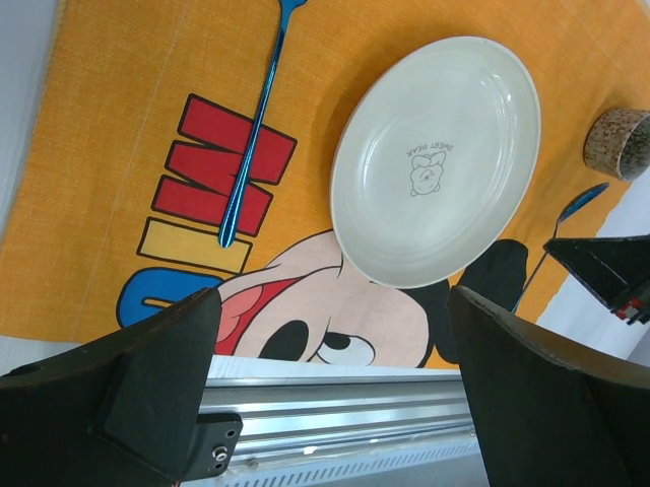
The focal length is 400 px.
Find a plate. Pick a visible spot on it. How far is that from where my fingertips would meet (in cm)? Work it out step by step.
Where the fingertips would meet: pixel (332, 295), depth ≈ 14.9 cm
Plate: pixel (437, 152), depth ≈ 32.0 cm
Forward = object depth - fingertip depth = 32.0 - 14.9 = 17.1 cm
Right of the fingertips ≈ 8.6 cm
Down from the fingertips ≈ -9.3 cm
Distance = √(forward² + right² + down²) = √(17.1² + 8.6² + (-9.3)²) = 21.3 cm
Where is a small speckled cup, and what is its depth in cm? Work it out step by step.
Pixel: (616, 146)
Opposite edges: (616, 109), (616, 178)
Size in pixels = 178 - 109 = 69 px
Physical size ≈ 6.8 cm
Distance from the camera = focal length · physical size / size in pixels = 400 · 6.8 / 69 = 39.4 cm
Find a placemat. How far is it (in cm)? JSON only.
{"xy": [154, 81], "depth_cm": 21.5}
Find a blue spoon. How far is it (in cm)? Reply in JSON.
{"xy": [242, 172], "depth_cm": 26.1}
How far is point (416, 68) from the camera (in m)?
0.266
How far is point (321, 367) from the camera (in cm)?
38.0
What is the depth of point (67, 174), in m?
0.217
